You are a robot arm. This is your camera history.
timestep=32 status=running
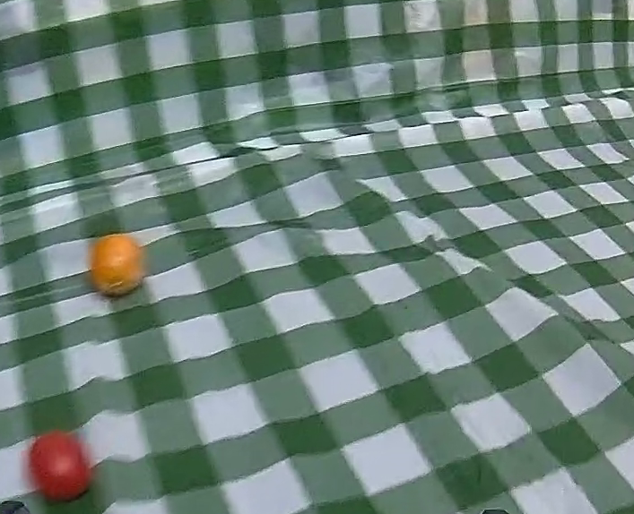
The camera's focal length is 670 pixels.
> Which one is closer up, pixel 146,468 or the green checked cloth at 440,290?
pixel 146,468
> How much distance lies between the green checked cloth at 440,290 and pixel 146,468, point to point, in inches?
8.0
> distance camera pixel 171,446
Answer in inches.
12.1
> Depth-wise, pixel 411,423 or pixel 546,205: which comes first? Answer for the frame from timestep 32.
pixel 411,423
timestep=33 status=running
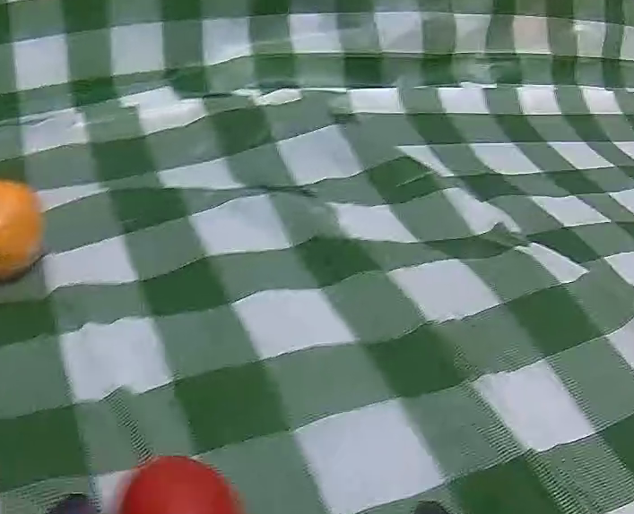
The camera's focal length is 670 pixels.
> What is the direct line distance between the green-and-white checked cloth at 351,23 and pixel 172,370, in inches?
12.9
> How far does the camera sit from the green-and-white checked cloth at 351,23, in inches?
17.7
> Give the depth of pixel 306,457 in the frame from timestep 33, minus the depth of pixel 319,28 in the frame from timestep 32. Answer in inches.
-16.4
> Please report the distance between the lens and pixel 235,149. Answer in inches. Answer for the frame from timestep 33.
12.9
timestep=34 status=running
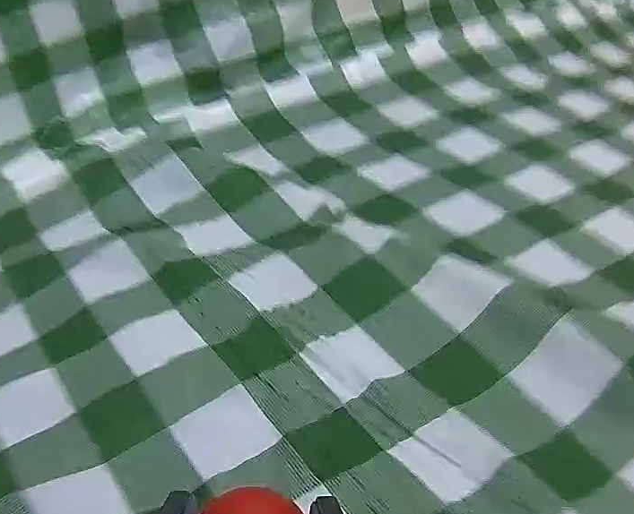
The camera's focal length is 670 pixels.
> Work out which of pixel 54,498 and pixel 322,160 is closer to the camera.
pixel 54,498
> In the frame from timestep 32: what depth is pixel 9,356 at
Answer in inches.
14.2
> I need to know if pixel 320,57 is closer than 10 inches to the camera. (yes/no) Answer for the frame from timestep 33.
No.
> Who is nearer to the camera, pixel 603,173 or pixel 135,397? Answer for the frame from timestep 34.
pixel 135,397
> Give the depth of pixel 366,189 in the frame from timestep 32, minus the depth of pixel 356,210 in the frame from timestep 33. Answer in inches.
8.3
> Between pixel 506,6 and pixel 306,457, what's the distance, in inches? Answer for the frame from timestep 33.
16.8
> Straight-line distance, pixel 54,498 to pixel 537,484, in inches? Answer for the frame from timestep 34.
6.6
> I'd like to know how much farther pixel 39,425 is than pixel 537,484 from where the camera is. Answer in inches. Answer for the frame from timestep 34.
1.5
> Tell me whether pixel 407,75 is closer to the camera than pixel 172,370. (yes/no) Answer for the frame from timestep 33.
No.
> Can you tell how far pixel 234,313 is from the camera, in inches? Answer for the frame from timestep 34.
11.3
